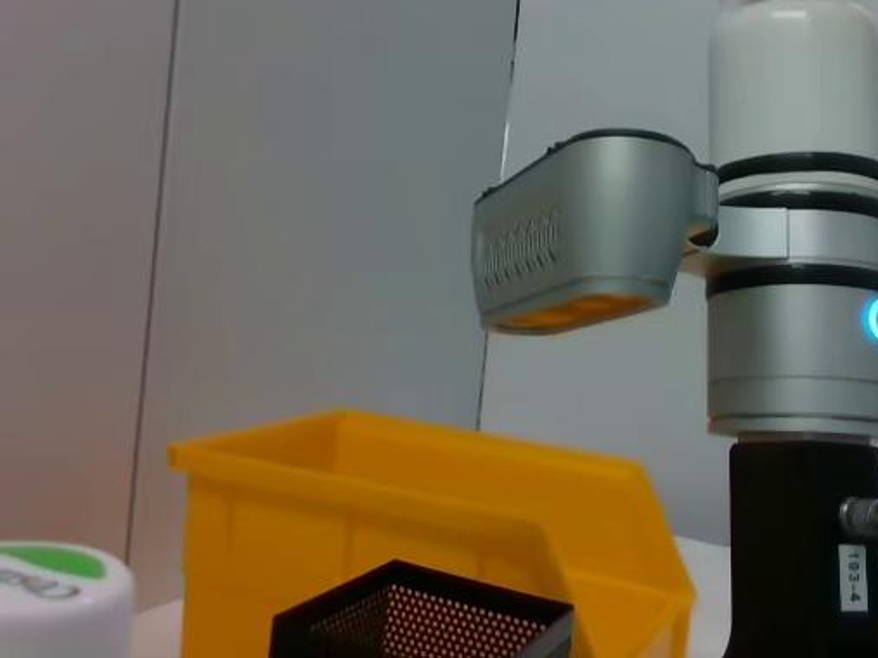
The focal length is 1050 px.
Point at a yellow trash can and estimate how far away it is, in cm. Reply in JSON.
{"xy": [433, 522], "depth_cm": 43.0}
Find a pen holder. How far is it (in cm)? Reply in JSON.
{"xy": [425, 624], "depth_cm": 37.3}
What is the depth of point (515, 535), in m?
0.415
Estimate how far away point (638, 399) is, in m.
0.933
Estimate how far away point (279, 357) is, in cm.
67.9
